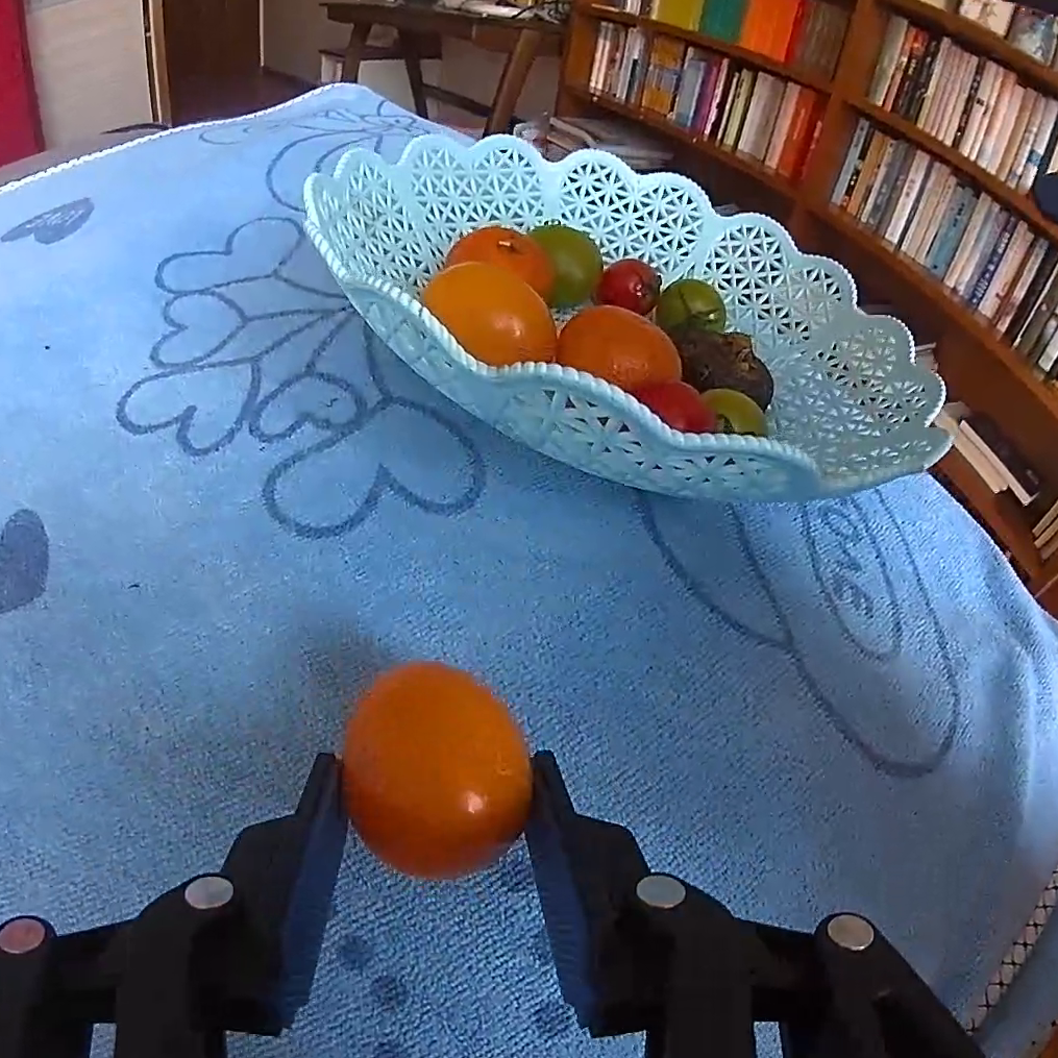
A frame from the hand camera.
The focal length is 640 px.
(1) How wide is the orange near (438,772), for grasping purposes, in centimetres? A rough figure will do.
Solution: 3 centimetres
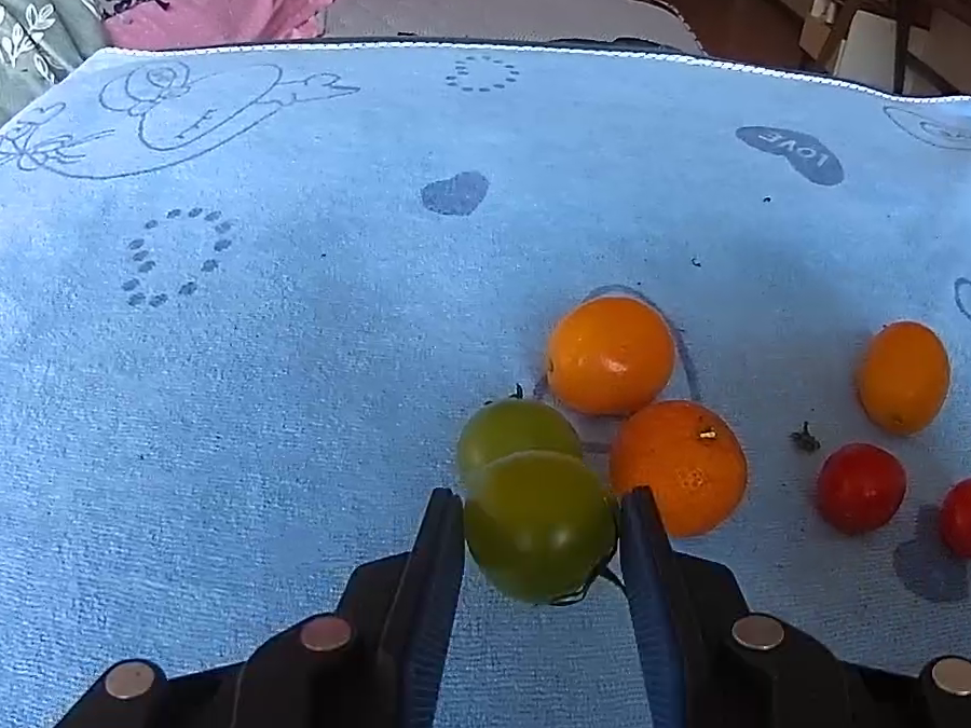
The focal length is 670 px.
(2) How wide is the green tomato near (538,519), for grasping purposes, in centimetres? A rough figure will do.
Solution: 3 centimetres
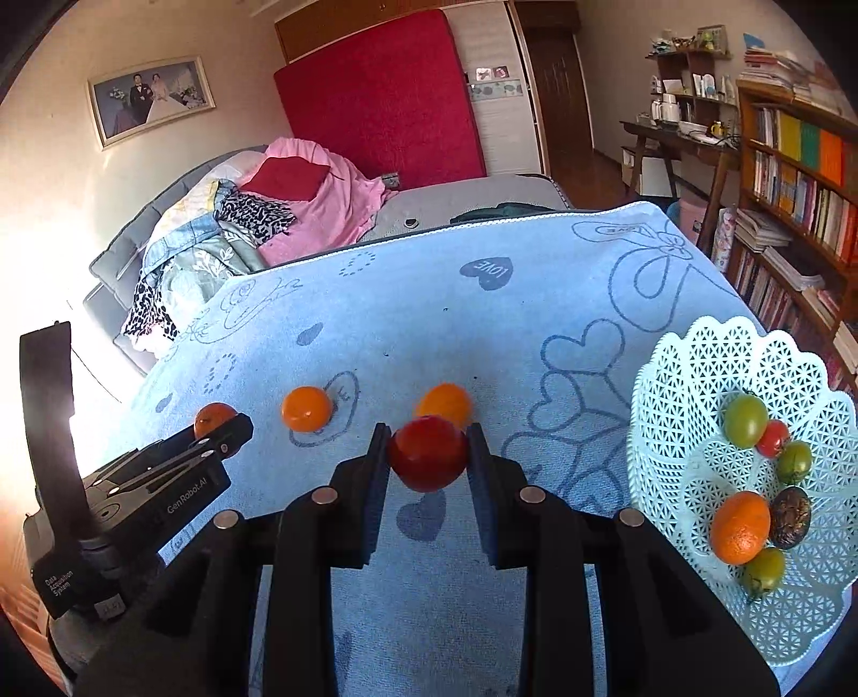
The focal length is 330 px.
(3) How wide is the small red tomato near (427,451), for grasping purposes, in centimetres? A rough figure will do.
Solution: 3 centimetres
